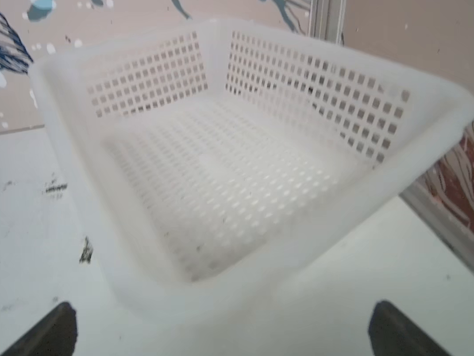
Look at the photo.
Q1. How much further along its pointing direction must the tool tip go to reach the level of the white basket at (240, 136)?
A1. 0.270 metres

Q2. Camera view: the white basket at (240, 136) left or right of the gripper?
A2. right

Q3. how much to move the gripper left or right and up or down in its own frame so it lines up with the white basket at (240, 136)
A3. 0.022 metres to the right, 0.067 metres down

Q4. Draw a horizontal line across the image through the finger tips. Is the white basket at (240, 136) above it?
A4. yes

